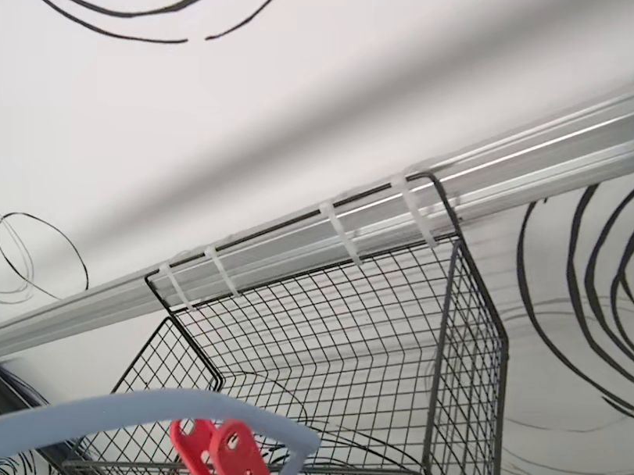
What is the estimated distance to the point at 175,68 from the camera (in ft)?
1.139

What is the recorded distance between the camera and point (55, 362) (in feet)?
2.168

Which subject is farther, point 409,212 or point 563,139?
point 409,212

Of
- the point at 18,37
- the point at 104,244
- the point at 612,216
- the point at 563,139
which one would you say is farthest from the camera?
the point at 104,244

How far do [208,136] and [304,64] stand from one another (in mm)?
91

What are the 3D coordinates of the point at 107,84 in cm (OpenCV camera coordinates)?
(-15.4, -10.3, 37.2)

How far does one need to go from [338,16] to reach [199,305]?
24.1 cm

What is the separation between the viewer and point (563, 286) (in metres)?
0.375

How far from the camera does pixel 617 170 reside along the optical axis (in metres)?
0.280

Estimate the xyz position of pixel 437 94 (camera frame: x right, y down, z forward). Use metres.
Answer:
(0.065, -0.074, 0.310)

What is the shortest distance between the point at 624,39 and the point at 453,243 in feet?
0.390

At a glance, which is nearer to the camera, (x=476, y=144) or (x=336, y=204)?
(x=476, y=144)

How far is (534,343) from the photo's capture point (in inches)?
16.15

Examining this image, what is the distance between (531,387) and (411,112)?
0.791 feet

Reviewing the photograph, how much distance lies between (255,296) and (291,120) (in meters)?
0.142

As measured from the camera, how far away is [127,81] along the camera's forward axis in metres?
0.364

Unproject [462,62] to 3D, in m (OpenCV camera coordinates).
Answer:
(0.075, -0.085, 0.296)

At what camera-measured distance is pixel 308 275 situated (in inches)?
15.00

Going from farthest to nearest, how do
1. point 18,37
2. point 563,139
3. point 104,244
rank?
point 104,244, point 18,37, point 563,139

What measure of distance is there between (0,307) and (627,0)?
686 millimetres

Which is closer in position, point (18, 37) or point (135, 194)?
point (18, 37)

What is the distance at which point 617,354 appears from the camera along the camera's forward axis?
15.42 inches

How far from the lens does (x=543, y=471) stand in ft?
1.557
